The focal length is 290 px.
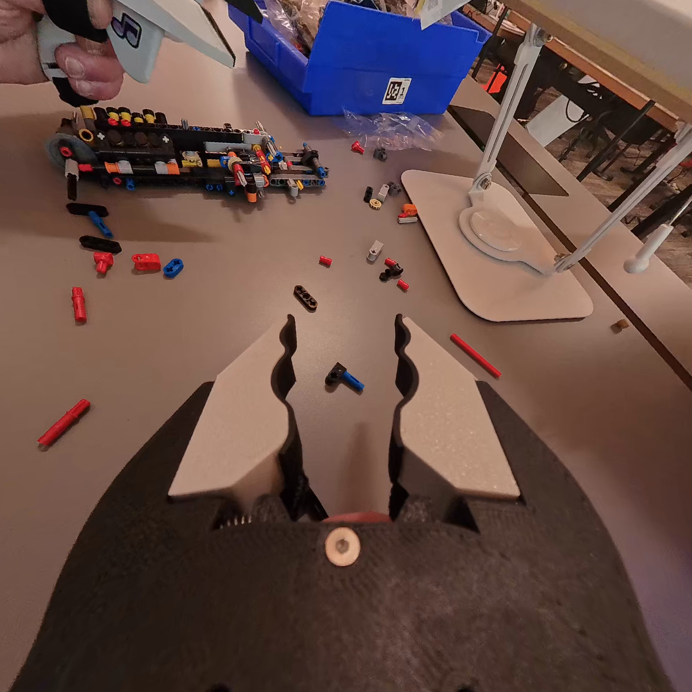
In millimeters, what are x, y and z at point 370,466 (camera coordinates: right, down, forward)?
(14, 70, 169)

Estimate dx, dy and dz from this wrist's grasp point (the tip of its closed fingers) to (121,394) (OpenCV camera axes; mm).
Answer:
(-121, 41, 4)

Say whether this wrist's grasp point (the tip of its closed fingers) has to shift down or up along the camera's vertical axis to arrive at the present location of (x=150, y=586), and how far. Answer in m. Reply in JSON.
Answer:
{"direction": "down", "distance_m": 0.052}

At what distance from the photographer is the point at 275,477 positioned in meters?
0.069

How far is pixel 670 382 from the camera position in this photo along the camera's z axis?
27.8cm

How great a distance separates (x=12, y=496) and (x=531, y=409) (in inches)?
11.81

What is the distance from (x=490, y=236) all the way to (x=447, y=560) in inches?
13.05

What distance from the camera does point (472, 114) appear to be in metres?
0.529

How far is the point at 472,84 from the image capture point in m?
0.628

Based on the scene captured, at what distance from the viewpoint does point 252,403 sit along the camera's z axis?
8.3 centimetres

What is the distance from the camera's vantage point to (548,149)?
2.619 metres

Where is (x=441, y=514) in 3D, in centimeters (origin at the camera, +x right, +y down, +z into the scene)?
(2.2, 3.9, 6.7)

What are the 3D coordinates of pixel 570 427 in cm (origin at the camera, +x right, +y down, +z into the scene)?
(17.0, 6.2, 22.0)

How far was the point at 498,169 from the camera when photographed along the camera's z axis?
443mm

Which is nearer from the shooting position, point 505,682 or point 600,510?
point 505,682

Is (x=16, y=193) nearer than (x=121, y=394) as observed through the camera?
No

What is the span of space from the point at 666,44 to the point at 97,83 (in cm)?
36.2

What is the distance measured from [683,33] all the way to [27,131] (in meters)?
0.439

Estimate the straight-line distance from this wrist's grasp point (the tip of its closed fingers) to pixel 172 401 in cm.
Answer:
10.7

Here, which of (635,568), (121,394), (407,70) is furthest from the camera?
(407,70)

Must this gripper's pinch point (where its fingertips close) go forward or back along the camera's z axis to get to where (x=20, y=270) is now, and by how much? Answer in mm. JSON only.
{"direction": "forward", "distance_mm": 24}

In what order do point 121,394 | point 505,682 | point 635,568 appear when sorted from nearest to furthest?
point 505,682 → point 121,394 → point 635,568

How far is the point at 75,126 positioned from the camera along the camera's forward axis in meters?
0.220

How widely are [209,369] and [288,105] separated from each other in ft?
1.231

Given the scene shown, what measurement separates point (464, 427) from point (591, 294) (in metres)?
0.353

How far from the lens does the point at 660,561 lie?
18.4cm
